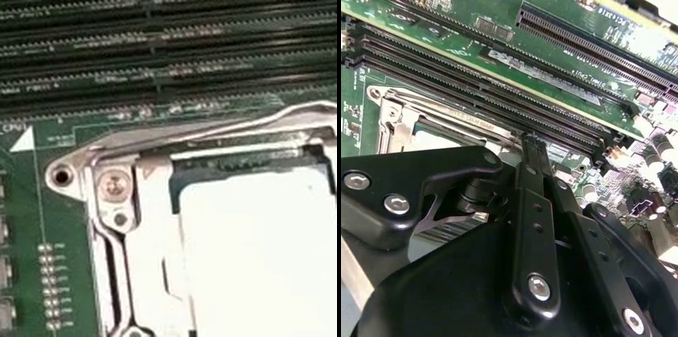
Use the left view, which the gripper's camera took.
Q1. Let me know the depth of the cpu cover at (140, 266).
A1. about 16.9 cm

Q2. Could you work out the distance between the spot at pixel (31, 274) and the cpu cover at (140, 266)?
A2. about 2.8 cm

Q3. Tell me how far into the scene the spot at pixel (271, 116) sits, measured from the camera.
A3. about 18.4 cm

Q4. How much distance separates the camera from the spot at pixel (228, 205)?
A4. about 17.2 cm

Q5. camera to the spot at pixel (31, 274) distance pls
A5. about 16.9 cm

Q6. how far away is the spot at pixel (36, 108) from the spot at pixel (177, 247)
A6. about 5.1 cm

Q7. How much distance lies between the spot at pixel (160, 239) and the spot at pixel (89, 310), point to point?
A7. about 2.6 cm

